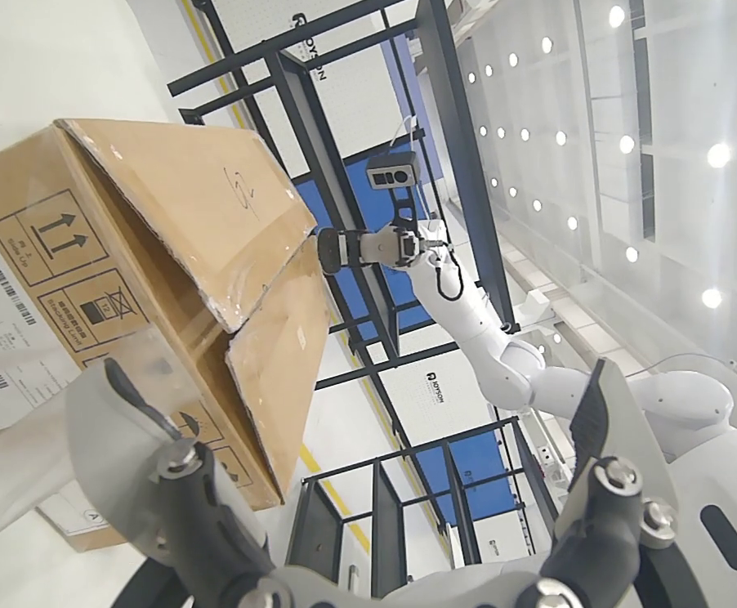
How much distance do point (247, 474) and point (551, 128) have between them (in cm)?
658.9

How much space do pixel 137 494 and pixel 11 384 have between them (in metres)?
0.206

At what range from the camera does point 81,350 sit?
211 millimetres

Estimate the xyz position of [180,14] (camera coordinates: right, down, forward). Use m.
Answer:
(-1.108, -1.704, 2.476)

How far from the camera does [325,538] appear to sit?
173.9cm

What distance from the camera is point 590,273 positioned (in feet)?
19.136

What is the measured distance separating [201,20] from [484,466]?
3867 millimetres

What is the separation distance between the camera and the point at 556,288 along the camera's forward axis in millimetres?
6204

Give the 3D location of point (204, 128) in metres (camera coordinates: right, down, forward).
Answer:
(-0.124, -0.132, 0.319)

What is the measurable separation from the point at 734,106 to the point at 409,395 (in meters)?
4.173

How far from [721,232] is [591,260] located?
195.0 cm

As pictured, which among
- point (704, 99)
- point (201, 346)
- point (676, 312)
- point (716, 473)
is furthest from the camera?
point (676, 312)

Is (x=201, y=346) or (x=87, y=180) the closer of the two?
(x=87, y=180)

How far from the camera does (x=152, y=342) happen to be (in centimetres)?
20.6

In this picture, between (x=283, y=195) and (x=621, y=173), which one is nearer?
(x=283, y=195)

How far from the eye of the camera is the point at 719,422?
458 mm

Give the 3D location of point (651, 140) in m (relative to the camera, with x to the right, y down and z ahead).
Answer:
(3.298, -1.939, 4.376)

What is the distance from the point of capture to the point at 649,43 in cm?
400.9

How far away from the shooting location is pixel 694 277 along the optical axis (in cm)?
436.5

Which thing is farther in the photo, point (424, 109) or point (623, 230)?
point (623, 230)

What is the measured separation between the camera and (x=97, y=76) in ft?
1.584

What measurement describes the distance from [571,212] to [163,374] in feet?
21.646

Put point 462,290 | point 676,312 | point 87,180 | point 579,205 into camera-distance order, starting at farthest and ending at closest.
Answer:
point 579,205 > point 676,312 > point 462,290 > point 87,180
